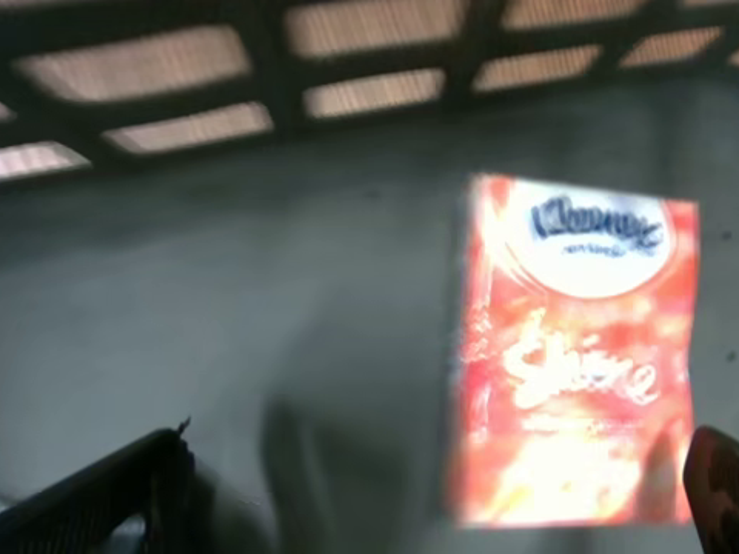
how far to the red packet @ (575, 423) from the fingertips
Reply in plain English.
It measures 0.031 metres.
